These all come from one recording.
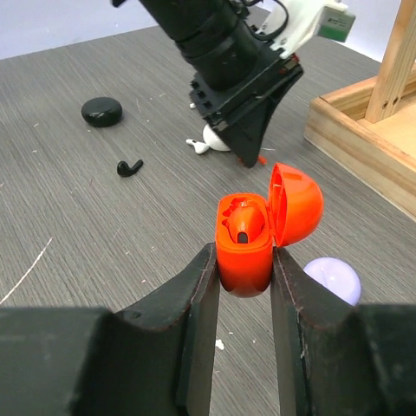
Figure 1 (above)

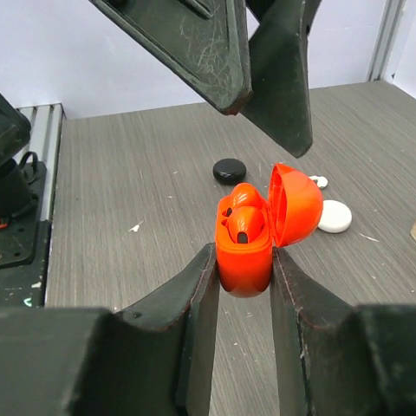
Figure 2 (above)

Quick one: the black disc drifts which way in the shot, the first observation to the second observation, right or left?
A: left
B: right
B
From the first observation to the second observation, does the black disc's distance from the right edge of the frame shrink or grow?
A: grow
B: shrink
B
